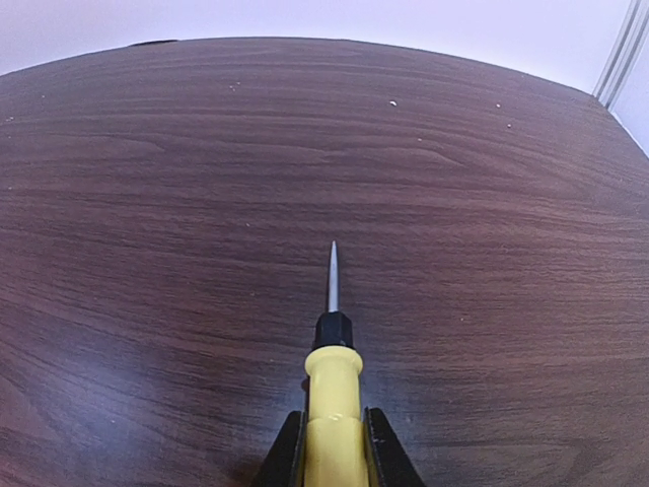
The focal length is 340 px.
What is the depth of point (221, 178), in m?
0.196
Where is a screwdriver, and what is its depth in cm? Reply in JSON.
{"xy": [335, 457], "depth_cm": 7.0}
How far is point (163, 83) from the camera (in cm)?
27.8
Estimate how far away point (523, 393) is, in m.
0.124
